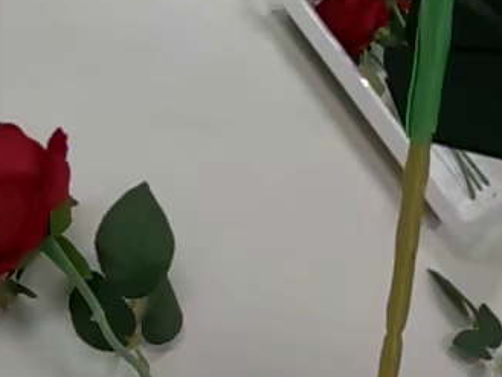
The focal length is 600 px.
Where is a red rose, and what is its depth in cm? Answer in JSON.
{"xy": [8, 208], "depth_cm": 27.6}
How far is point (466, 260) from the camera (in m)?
0.671
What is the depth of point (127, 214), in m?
0.346
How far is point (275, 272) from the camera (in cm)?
46.2
